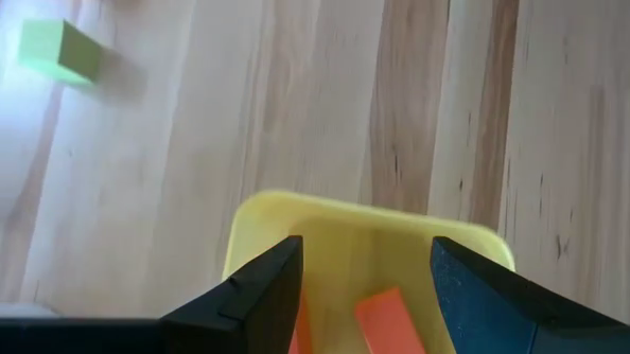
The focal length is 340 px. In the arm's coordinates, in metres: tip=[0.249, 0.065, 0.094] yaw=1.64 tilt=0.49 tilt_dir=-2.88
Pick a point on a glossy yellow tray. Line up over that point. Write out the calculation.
Glossy yellow tray: pixel (366, 242)
Going straight down, the gripper lands at: (376, 246)
Error right in the picture ≈ -0.006 m
Error up in the picture ≈ 0.002 m
Picture right, in the arm's axes = (cos(yaw), sin(yaw)) = (cos(1.64), sin(1.64)) = (-0.069, 0.998)
Picture up, in the arm's axes = (-sin(yaw), cos(yaw)) = (-0.998, -0.069)
Move = error right · picture right + error up · picture up = -0.006 · (-0.069, 0.998) + 0.002 · (-0.998, -0.069) = (-0.002, -0.006) m
Target = tip + move = (0.249, 0.065) + (-0.002, -0.006) = (0.247, 0.059) m
Length of the move = √((-0.002)² + (-0.006)²) = 0.006 m
Lined up before the move (within 0.02 m)? 0.006 < 0.02, so yes
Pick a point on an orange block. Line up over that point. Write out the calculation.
Orange block: pixel (397, 350)
Going straight down, the gripper lands at: (376, 246)
Error right in the picture ≈ 0.011 m
Error up in the picture ≈ -0.057 m
Picture right, in the arm's axes = (cos(yaw), sin(yaw)) = (cos(1.64), sin(1.64)) = (-0.069, 0.998)
Picture up, in the arm's axes = (-sin(yaw), cos(yaw)) = (-0.998, -0.069)
Move = error right · picture right + error up · picture up = 0.011 · (-0.069, 0.998) + (-0.057) · (-0.998, -0.069) = (0.056, 0.015) m
Target = tip + move = (0.249, 0.065) + (0.056, 0.015) = (0.305, 0.080) m
Length of the move = √(0.056² + 0.015²) = 0.058 m
Lined up before the move (within 0.02 m)? 0.058 ≥ 0.02, so no
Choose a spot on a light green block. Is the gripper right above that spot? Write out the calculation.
Light green block: pixel (59, 52)
Going straight down, the gripper lands at: (376, 246)
Error right in the picture ≈ -0.198 m
Error up in the picture ≈ 0.122 m
Picture right, in the arm's axes = (cos(yaw), sin(yaw)) = (cos(1.64), sin(1.64)) = (-0.069, 0.998)
Picture up, in the arm's axes = (-sin(yaw), cos(yaw)) = (-0.998, -0.069)
Move = error right · picture right + error up · picture up = -0.198 · (-0.069, 0.998) + 0.122 · (-0.998, -0.069) = (-0.108, -0.206) m
Target = tip + move = (0.249, 0.065) + (-0.108, -0.206) = (0.141, -0.141) m
Length of the move = √((-0.108)² + (-0.206)²) = 0.233 m
Lined up (within 0.02 m)? 0.233 ≥ 0.02, so no
